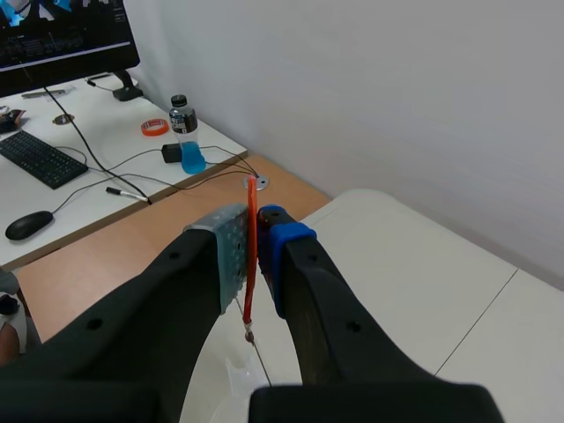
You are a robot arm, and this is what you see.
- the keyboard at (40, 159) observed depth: 40.4 inches.
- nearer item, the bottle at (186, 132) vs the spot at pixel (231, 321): The spot at pixel (231, 321).
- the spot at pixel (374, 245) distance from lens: 20.0 inches.
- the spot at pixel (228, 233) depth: 4.3 inches.
